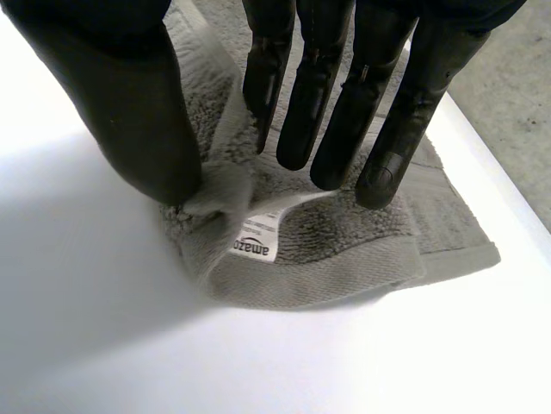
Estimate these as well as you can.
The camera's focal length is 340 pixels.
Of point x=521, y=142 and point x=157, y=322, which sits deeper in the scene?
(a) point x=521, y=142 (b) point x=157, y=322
(a) point x=521, y=142
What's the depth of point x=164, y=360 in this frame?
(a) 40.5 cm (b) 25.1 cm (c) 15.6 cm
(c) 15.6 cm
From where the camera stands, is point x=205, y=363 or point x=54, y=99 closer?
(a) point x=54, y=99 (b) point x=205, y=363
(b) point x=205, y=363
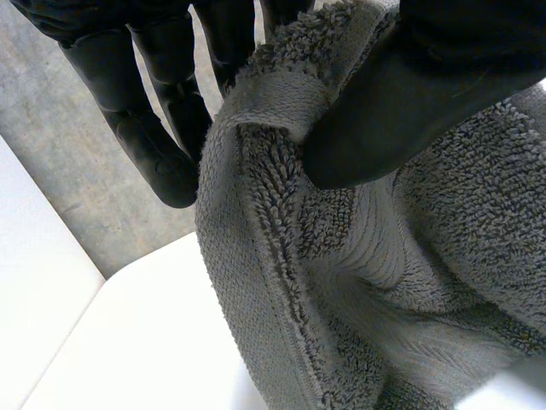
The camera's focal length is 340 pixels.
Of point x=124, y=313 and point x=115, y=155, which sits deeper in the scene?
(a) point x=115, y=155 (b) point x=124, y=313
(a) point x=115, y=155
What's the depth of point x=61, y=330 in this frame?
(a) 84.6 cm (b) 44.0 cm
(b) 44.0 cm
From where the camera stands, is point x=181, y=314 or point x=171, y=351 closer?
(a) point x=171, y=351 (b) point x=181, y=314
(a) point x=171, y=351
